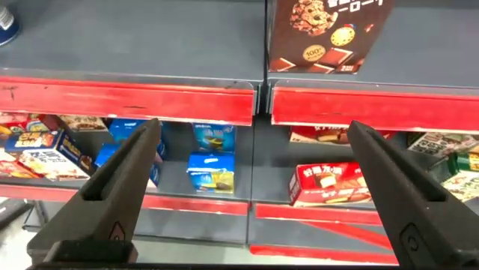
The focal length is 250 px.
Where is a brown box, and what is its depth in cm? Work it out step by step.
Position in the image: (328, 34)
Edges: (269, 37), (377, 37)
Span in the image = 377 - 269 = 108 px
Physical span ~ 8.9 cm
Distance from the camera = focal length * physical span / span in the image = 250 * 8.9 / 108 = 20.6 cm
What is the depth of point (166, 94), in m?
0.251
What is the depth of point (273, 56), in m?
0.227
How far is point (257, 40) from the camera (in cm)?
27.3
